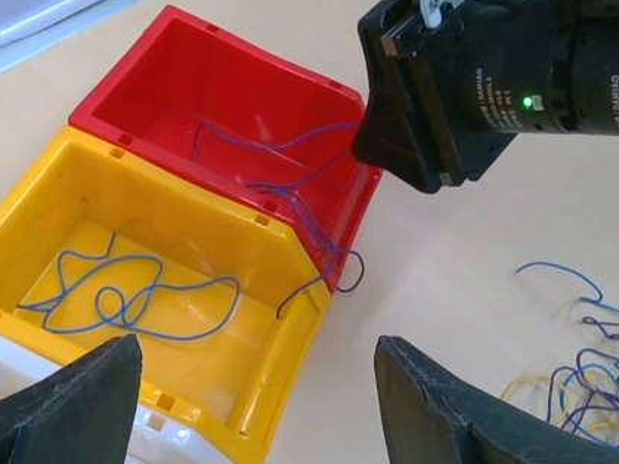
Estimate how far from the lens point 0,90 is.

It's roughly 41 cm from the lens.

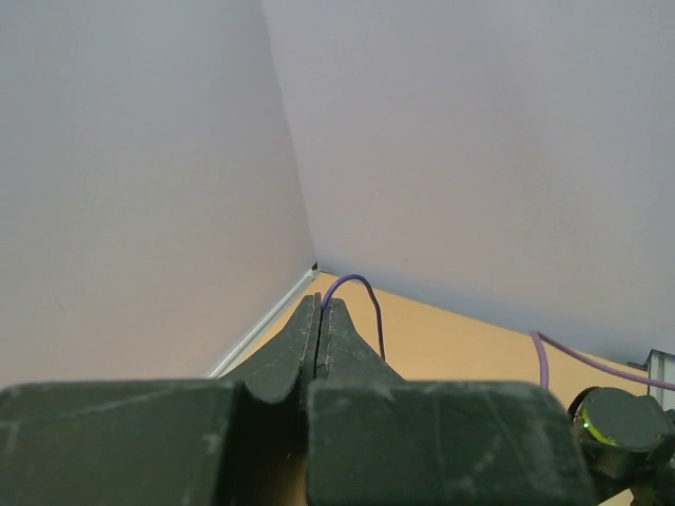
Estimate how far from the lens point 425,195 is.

It's roughly 80 cm from the lens.

